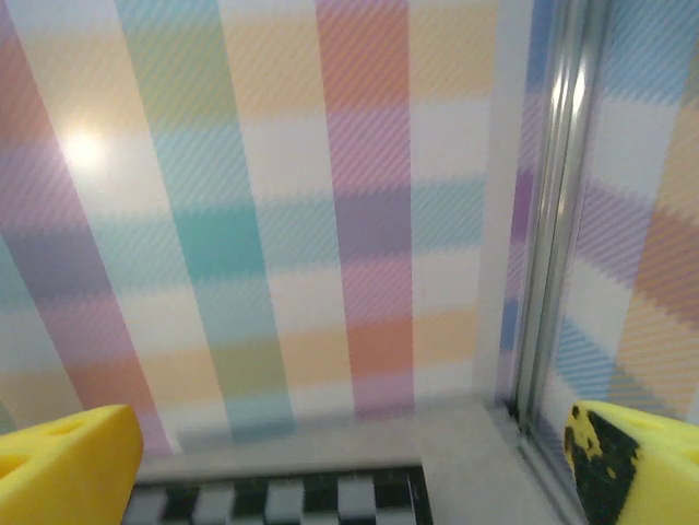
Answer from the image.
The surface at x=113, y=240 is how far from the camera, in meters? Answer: 0.462
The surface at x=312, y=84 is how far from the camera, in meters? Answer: 0.426
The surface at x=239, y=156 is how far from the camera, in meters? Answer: 0.445
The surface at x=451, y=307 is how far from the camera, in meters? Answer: 0.570
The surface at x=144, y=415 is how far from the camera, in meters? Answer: 0.566
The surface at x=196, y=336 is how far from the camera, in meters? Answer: 0.528
